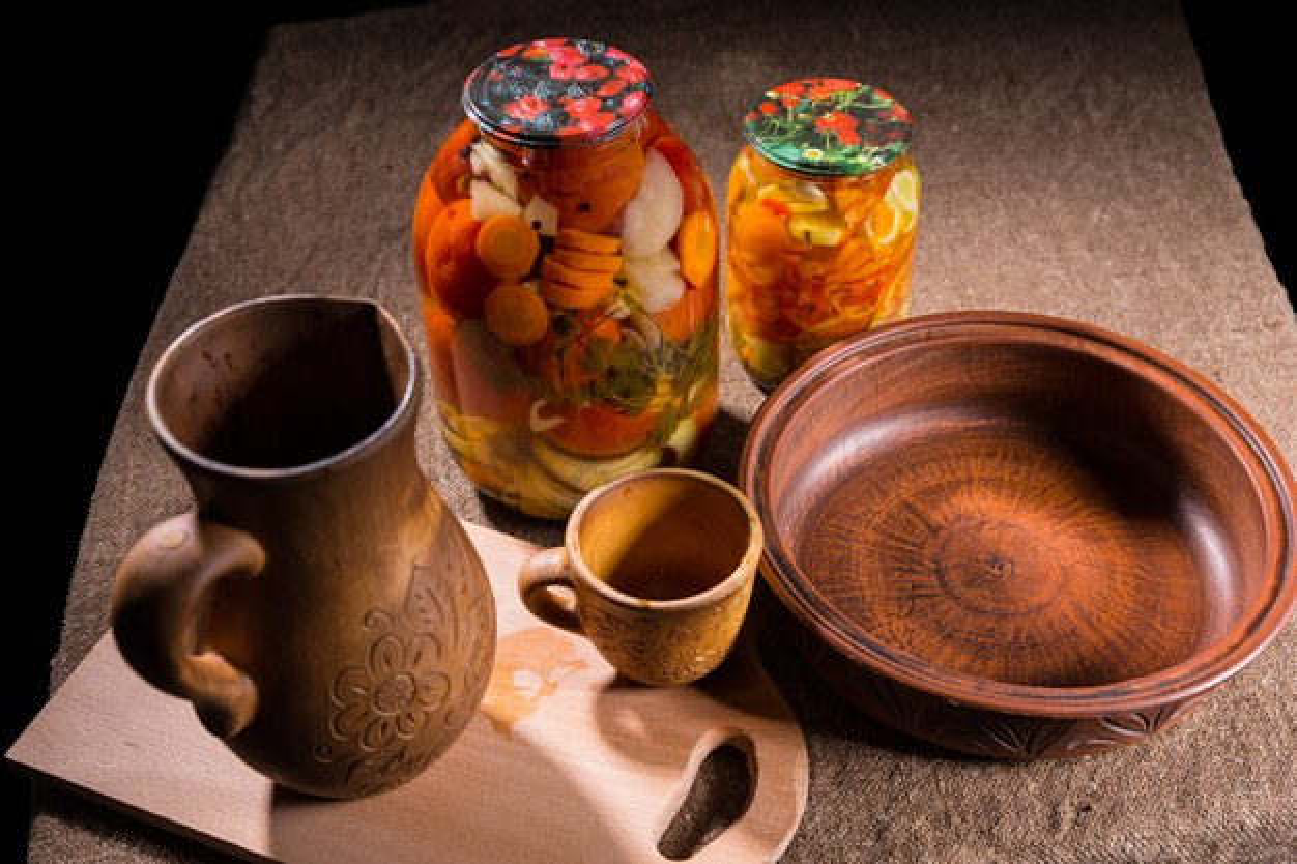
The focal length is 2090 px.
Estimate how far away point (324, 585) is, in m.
0.864
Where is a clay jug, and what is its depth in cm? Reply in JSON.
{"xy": [307, 554], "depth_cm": 85.3}
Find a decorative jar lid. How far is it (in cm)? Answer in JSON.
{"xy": [558, 92], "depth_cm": 100.2}
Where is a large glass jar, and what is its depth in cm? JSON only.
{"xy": [566, 276], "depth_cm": 100.3}
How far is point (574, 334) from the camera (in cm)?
102.1
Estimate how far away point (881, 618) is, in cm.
104.3
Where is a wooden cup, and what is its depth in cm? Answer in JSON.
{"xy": [651, 572], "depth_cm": 101.8}
